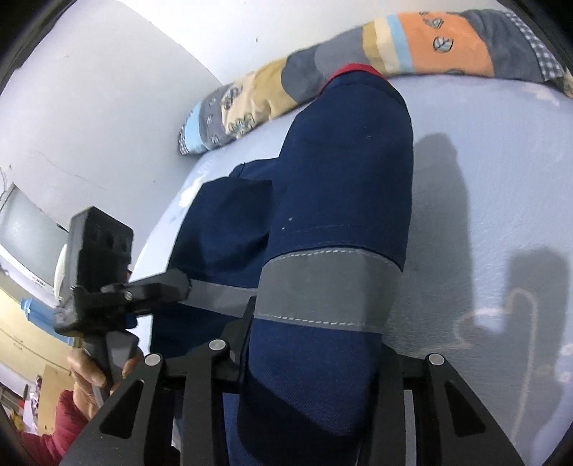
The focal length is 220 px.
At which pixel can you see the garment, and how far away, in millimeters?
[340,201], 105 millimeters

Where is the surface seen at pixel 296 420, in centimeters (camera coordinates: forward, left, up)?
(6.6, -0.2, -6.8)

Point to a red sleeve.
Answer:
(57, 430)

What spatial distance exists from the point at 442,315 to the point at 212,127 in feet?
2.92

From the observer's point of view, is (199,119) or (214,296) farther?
(199,119)

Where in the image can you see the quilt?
(393, 54)

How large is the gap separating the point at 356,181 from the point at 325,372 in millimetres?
92

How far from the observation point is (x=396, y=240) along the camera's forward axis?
100mm

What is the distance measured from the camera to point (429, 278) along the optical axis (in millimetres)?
141

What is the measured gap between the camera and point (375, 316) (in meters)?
0.09

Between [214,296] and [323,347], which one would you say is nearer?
[323,347]

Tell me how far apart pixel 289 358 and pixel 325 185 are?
0.09 metres

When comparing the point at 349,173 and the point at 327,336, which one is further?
the point at 349,173

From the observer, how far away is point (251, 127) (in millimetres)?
651

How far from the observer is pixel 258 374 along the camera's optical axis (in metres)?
0.08

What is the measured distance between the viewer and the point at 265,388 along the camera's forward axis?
0.244 feet

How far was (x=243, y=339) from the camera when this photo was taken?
3.54 inches

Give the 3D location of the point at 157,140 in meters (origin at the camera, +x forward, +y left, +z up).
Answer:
(0.752, 0.575, 0.448)

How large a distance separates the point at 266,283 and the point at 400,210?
0.262 feet

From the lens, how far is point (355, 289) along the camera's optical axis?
88 millimetres
